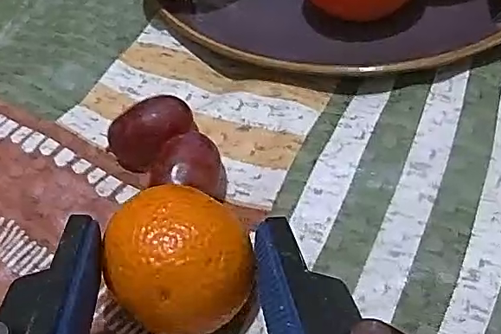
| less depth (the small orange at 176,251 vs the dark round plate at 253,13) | small orange |
